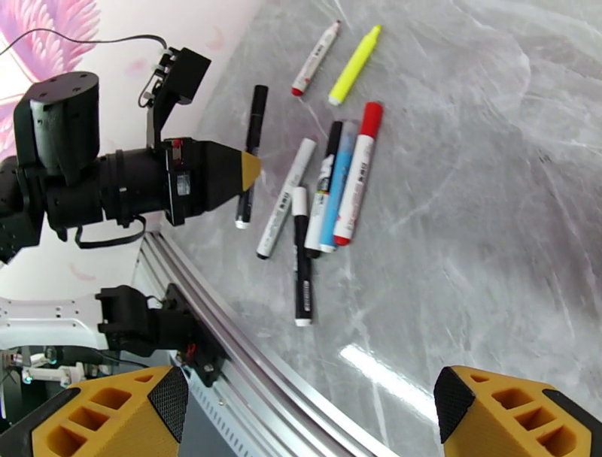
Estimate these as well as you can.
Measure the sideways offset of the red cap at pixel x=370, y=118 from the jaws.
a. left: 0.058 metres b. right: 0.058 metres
b.
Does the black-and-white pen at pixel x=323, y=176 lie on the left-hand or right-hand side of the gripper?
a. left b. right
b.
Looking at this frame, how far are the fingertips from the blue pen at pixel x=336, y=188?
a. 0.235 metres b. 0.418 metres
a.
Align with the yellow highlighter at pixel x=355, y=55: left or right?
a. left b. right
b.
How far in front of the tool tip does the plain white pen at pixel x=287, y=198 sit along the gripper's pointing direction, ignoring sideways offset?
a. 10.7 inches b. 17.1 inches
a.
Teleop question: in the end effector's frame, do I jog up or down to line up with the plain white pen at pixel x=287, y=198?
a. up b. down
b.
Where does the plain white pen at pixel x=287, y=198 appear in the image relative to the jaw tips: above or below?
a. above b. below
a.
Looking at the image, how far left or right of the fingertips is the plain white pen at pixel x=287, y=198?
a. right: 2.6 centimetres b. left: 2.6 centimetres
b.
